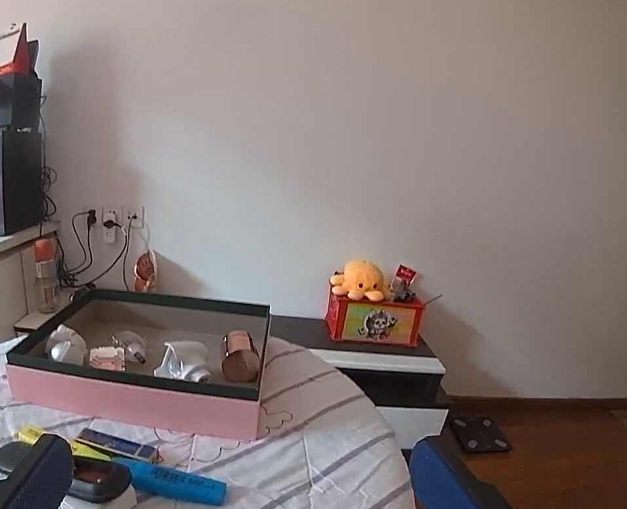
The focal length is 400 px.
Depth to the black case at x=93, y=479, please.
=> 220 mm
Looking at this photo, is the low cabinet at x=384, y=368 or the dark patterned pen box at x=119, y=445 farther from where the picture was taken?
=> The low cabinet
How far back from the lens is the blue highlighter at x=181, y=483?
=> 268 mm
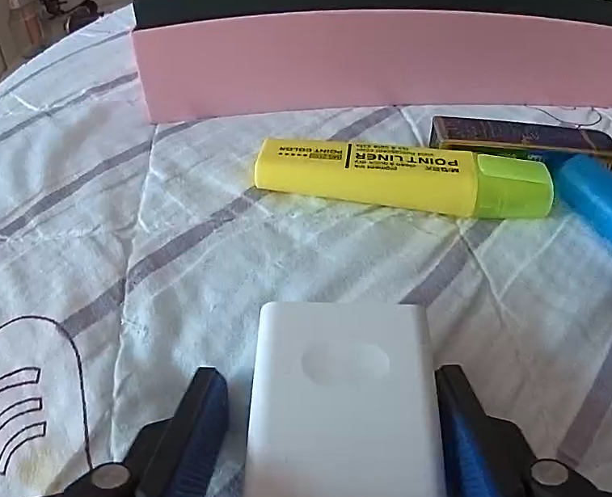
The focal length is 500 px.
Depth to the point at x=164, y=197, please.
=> 172 mm
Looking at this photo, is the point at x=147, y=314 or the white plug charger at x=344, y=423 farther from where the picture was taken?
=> The point at x=147, y=314
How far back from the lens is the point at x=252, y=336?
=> 131 mm
